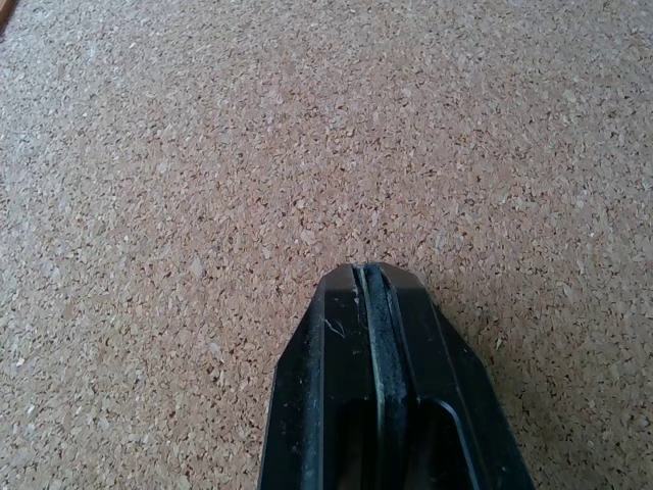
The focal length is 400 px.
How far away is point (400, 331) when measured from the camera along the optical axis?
0.069 metres

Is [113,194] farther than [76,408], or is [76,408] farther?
[113,194]

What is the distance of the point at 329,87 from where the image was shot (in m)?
0.136

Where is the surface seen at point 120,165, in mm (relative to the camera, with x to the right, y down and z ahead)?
(-70, -27, 136)

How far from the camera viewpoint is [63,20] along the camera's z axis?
0.168 m

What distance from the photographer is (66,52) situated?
0.161 metres

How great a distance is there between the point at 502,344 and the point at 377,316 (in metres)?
0.042

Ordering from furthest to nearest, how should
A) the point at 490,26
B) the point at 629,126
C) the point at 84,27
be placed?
the point at 84,27
the point at 490,26
the point at 629,126

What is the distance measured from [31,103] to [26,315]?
86 mm

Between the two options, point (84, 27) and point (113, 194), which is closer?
point (113, 194)

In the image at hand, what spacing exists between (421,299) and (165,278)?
7.6cm

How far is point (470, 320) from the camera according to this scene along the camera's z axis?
0.334ft

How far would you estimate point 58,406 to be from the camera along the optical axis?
0.355 ft

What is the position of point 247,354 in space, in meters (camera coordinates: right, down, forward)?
(-0.021, 0.029, 0.106)

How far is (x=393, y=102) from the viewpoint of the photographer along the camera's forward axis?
0.130 meters

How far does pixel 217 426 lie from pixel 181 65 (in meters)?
0.125

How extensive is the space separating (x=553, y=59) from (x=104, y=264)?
0.506 ft

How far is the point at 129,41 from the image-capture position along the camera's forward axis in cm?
15.8

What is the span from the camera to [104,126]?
143mm

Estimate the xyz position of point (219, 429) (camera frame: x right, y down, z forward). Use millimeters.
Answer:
(-27, 46, 100)

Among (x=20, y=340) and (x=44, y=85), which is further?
(x=44, y=85)

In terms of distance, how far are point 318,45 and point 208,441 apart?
0.131m

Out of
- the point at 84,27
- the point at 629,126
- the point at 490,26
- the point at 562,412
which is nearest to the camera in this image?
the point at 562,412
